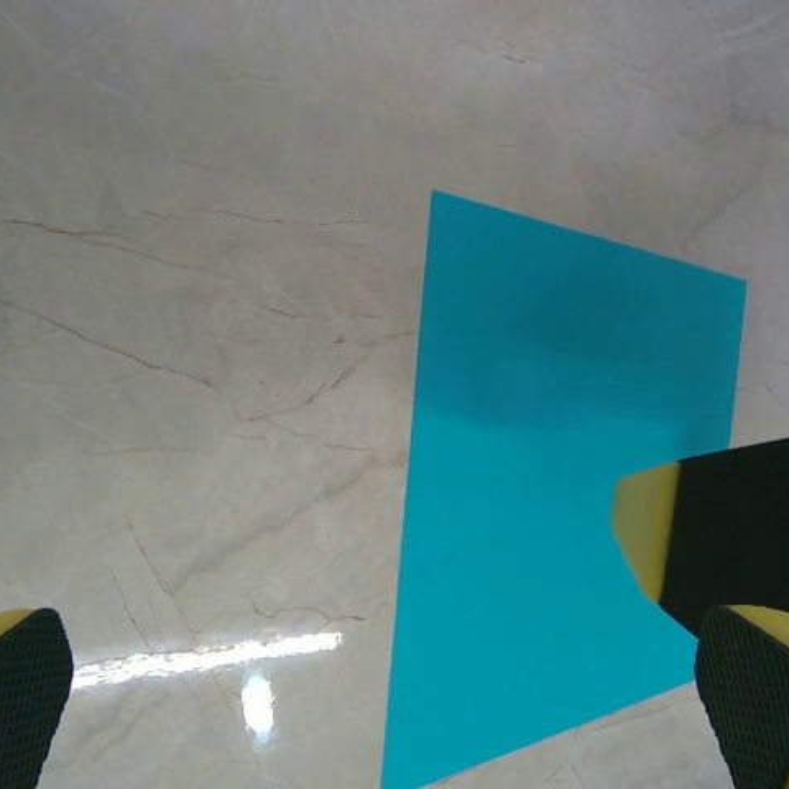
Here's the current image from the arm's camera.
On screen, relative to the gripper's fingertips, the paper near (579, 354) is higher.
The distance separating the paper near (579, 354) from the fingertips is 0.169 m.
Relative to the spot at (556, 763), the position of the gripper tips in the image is higher.
